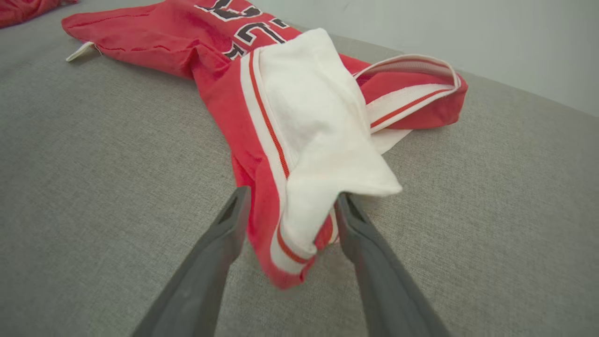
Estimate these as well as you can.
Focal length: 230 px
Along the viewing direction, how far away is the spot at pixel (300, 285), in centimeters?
The camera is 13.1 cm from the spot at pixel (300, 285).
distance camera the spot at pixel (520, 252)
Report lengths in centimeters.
The depth is 14.7 cm.
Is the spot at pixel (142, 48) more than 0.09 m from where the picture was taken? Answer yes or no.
yes
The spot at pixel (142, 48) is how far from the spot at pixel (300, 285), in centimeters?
approx 24.1 cm
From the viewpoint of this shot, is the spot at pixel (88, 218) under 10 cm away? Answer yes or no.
no
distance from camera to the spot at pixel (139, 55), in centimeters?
Close to 20.2 cm.
